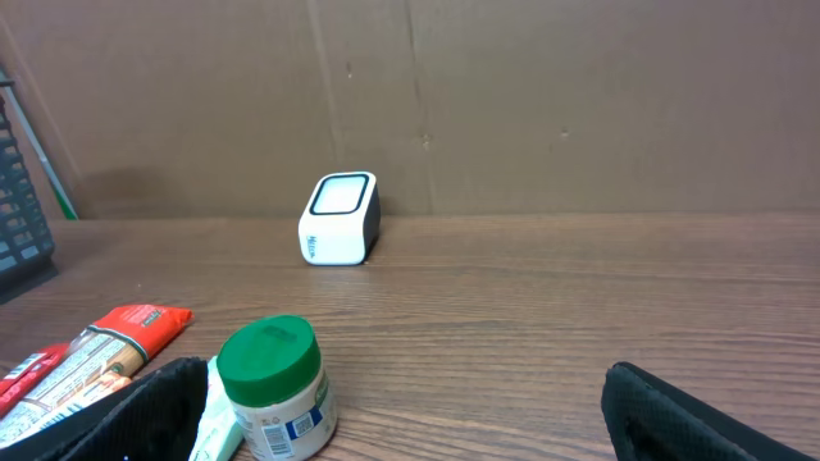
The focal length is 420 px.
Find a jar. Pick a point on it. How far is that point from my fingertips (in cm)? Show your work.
Where the fingertips would meet: at (405, 381), depth ≈ 9.5 cm
Jar: at (269, 360), depth ≈ 26.7 cm
Forward = object depth - fingertip depth = 26.7 - 9.5 = 17.2 cm
Right of the fingertips ≈ -8.8 cm
Down from the fingertips ≈ 5.0 cm
Straight-line distance = √(forward² + right² + down²) = √(17.2² + (-8.8)² + 5.0²) = 20.0 cm
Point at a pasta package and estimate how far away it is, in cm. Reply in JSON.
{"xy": [121, 341], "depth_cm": 39.6}
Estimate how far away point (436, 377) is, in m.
0.346
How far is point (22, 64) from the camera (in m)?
0.807
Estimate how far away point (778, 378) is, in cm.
29.8
